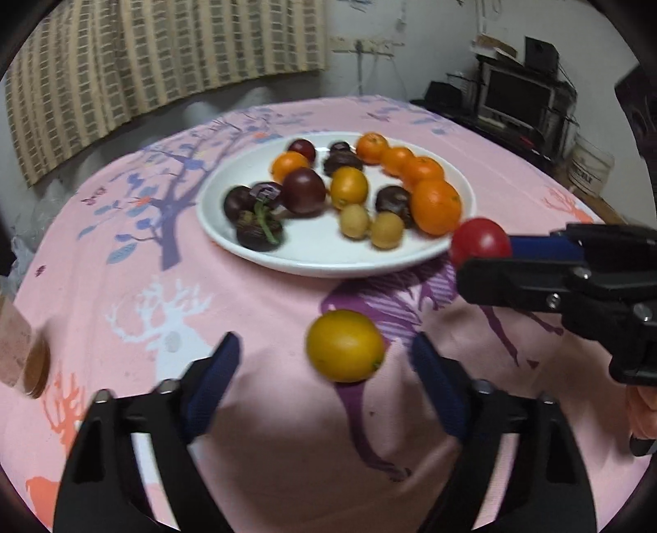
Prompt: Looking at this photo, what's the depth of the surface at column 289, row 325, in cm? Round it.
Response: 15 centimeters.

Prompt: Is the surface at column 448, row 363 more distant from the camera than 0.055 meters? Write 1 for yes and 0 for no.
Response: 1

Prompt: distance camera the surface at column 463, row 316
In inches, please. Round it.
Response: 6 inches.

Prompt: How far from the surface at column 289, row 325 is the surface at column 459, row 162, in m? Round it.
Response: 0.33 meters.

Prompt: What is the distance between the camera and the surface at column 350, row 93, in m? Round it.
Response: 1.00 meters.

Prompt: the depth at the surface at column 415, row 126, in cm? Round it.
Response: 42 centimeters.

